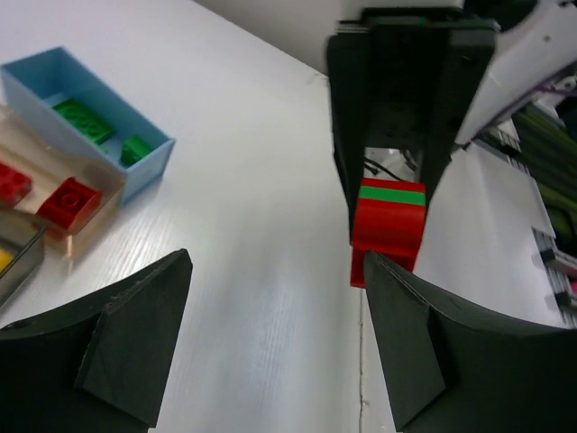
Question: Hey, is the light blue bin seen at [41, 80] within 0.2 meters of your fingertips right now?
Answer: no

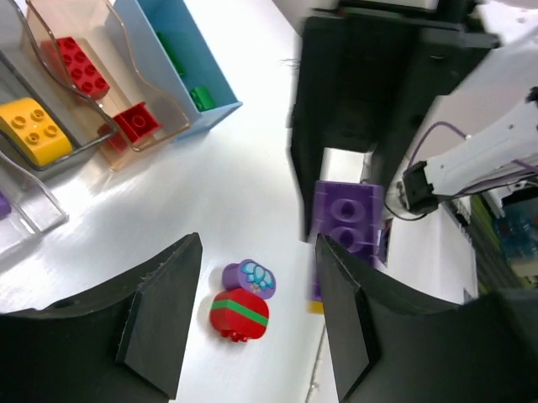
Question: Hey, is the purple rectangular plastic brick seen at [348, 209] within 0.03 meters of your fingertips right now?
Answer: no

